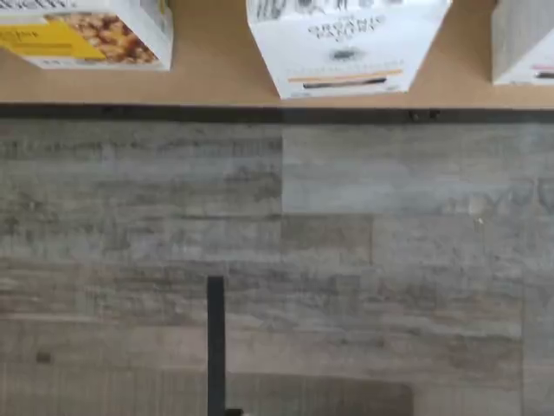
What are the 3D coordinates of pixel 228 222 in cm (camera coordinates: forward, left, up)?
(57.0, 6.2, -0.5)

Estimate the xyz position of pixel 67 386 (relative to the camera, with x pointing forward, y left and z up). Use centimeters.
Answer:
(58.5, 24.2, -18.7)

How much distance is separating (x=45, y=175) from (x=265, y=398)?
349 mm

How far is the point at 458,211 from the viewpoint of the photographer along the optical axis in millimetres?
545

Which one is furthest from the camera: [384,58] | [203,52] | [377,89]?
[203,52]

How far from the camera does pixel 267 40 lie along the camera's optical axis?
0.341 m

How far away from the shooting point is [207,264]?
571 millimetres

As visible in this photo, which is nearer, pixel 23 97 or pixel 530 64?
pixel 530 64

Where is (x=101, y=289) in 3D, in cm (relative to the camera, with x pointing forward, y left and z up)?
(58.3, 20.3, -8.0)

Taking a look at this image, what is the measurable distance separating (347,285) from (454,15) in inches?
11.09

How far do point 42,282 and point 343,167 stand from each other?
0.359 metres

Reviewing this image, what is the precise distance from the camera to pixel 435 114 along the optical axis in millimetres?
498

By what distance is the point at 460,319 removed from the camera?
0.540 meters

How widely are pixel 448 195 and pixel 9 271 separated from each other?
19.45 inches

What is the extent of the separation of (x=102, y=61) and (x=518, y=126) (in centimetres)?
41.5

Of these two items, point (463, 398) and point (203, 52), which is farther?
point (463, 398)

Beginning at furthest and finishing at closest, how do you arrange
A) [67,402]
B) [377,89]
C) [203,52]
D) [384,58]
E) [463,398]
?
1. [67,402]
2. [463,398]
3. [203,52]
4. [377,89]
5. [384,58]

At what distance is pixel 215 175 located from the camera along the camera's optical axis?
57.4cm

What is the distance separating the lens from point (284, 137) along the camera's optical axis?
56.8 centimetres

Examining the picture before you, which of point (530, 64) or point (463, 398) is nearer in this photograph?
point (530, 64)

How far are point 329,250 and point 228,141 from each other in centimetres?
16.3

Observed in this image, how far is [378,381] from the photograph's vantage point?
1.796 feet

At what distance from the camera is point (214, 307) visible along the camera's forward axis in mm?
569
